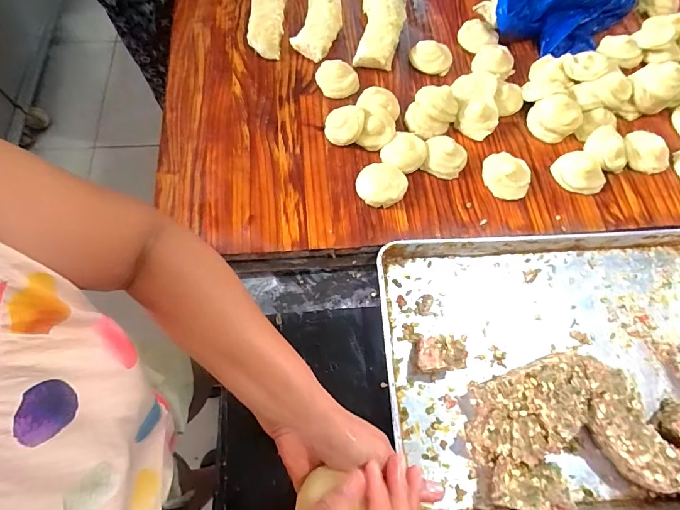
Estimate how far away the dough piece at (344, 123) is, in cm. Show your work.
Opposite edges: (344, 106), (344, 146)
Physical size ≈ 7.3 cm
Size in the image = 146 - 106 = 40 px
Focal length ≈ 380 px
Distance = focal length * physical size / size in the image = 380 * 7.3 / 40 = 69.3 cm
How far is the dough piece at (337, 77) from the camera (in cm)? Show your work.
Opposite edges: (315, 78), (359, 78)
Physical size ≈ 8.5 cm
Size in the image = 359 - 315 = 44 px
Distance = focal length * physical size / size in the image = 380 * 8.5 / 44 = 73.4 cm
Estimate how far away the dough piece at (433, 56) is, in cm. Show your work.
Opposite edges: (408, 58), (453, 58)
Physical size ≈ 9.0 cm
Size in the image = 453 - 408 = 45 px
Distance = focal length * physical size / size in the image = 380 * 9.0 / 45 = 76.0 cm
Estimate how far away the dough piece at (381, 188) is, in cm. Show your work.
Opposite edges: (354, 184), (408, 184)
Physical size ≈ 9.1 cm
Size in the image = 408 - 354 = 54 px
Distance = focal length * physical size / size in the image = 380 * 9.1 / 54 = 64.0 cm
